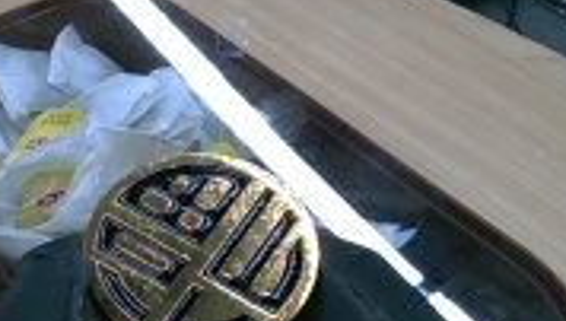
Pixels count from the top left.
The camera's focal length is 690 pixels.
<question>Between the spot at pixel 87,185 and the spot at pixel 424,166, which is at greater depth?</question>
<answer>spot at pixel 424,166</answer>
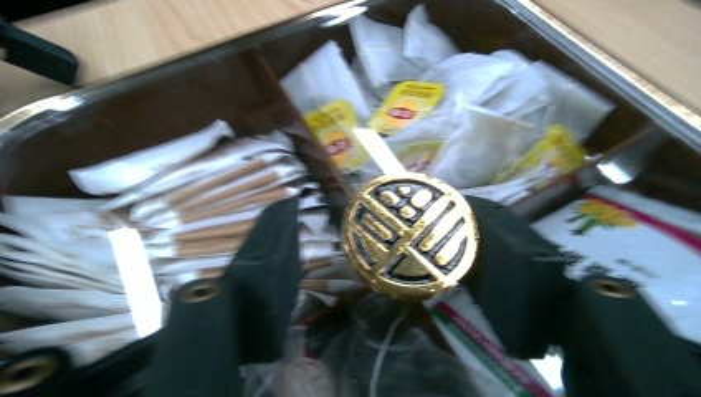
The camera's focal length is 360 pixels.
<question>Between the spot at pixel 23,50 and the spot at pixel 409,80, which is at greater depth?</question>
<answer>spot at pixel 23,50</answer>
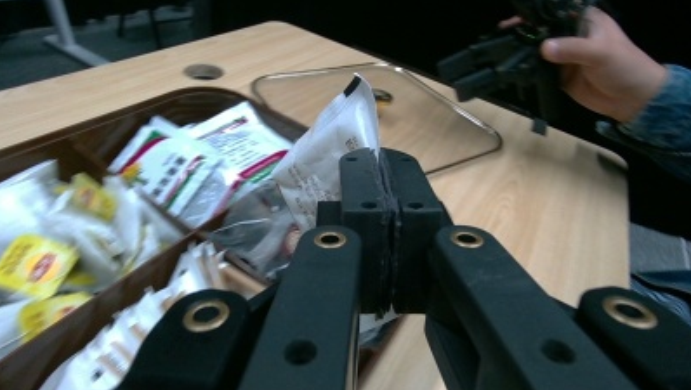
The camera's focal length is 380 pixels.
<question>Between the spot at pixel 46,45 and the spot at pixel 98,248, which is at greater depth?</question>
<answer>spot at pixel 46,45</answer>
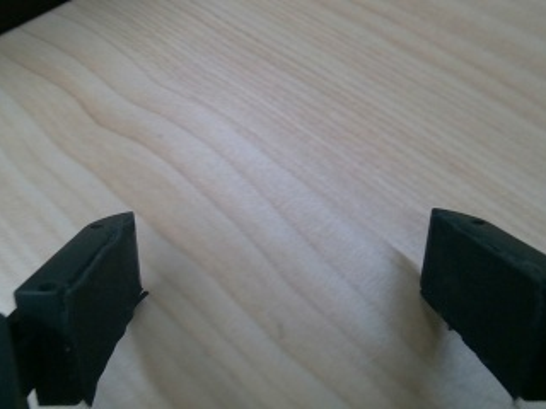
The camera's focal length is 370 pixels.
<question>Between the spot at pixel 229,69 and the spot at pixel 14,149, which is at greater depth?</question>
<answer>spot at pixel 229,69</answer>
